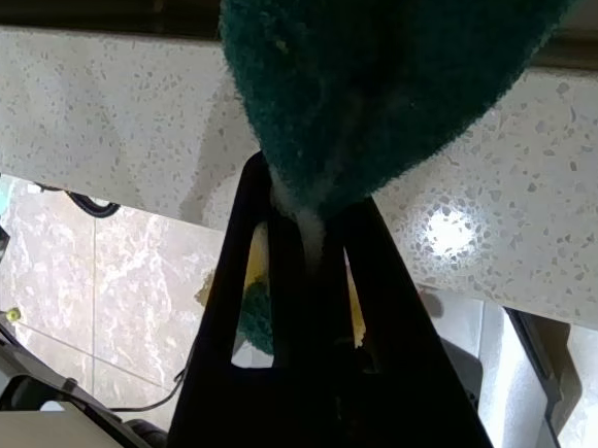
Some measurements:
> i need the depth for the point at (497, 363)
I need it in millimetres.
Looks like 941 mm.
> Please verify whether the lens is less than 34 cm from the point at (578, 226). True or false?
True
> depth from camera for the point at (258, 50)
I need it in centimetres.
About 8.9 cm.
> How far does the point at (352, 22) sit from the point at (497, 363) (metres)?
Straight line: 0.918 m.
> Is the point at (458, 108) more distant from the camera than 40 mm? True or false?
True
